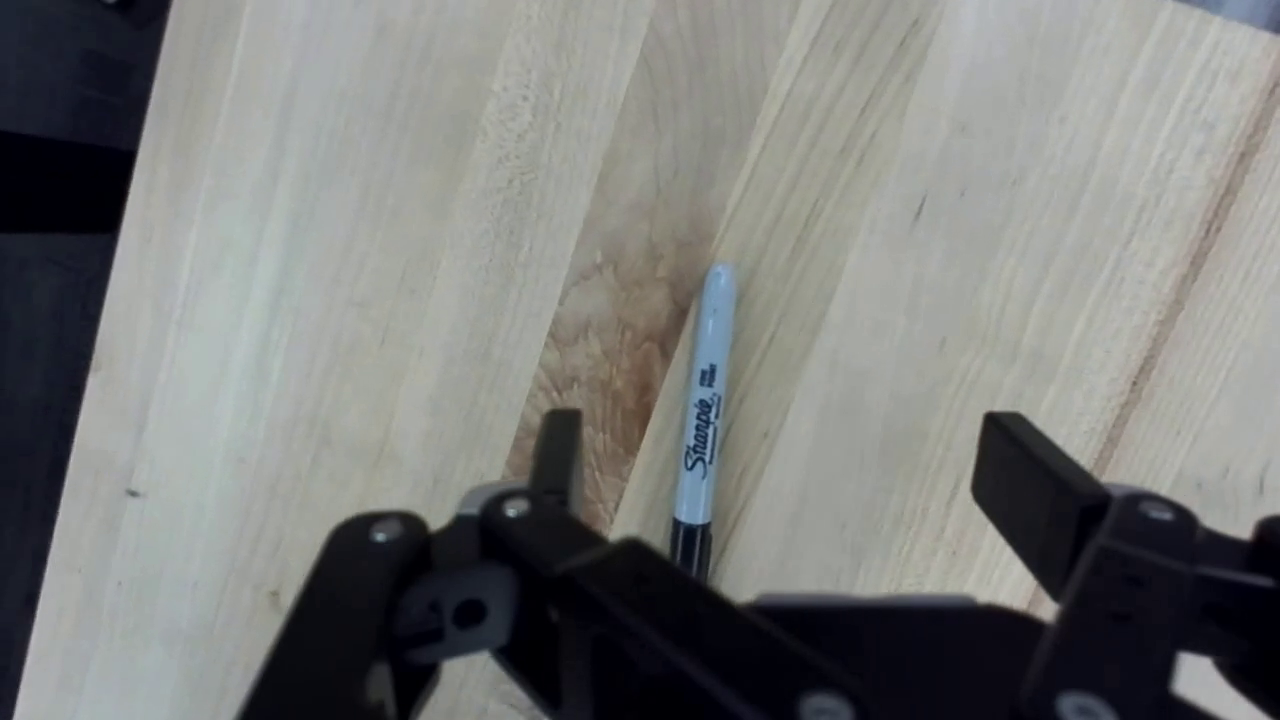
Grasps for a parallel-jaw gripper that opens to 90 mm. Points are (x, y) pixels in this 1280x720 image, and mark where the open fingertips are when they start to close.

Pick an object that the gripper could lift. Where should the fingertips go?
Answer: [[654, 408], [754, 418]]

